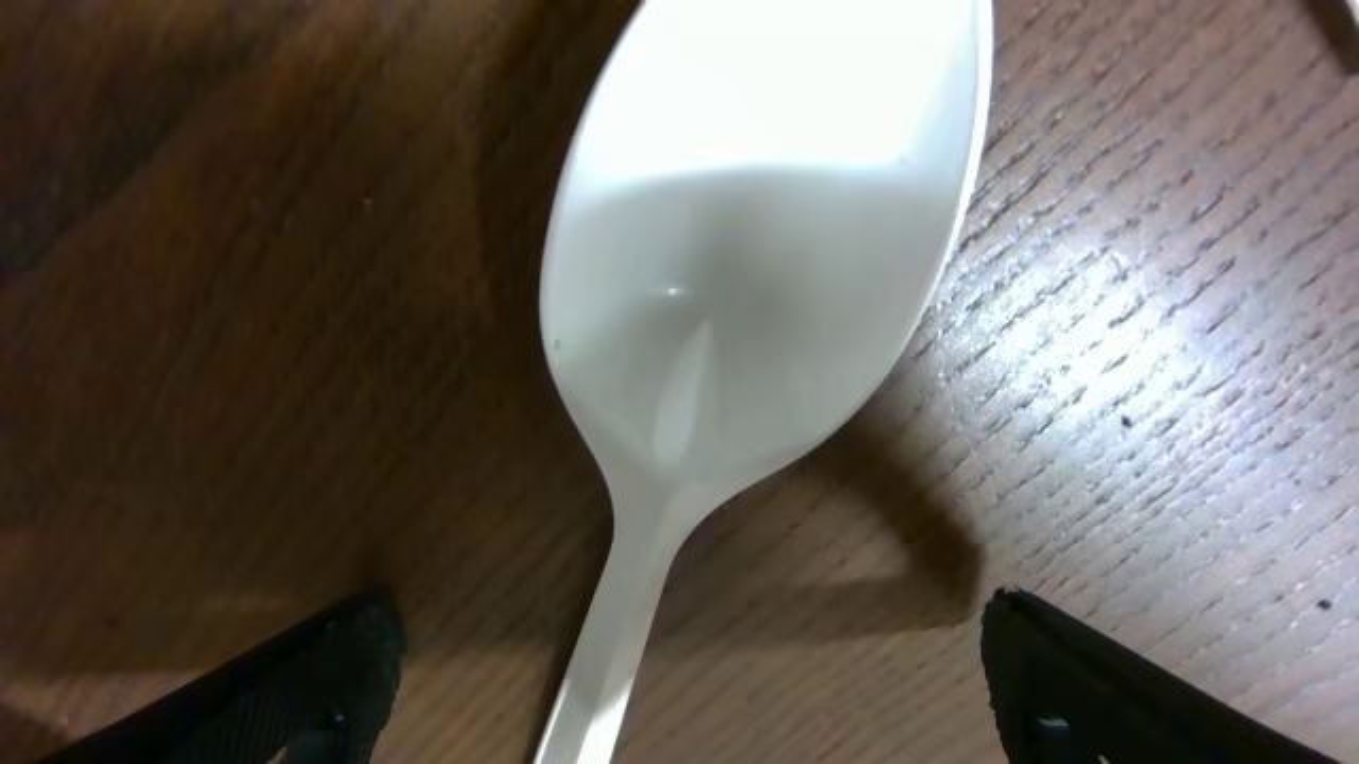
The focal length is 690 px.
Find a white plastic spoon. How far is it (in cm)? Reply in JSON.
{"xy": [771, 170], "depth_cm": 7.0}
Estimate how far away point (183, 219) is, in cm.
7.3
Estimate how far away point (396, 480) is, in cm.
8.7
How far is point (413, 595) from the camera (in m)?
0.094
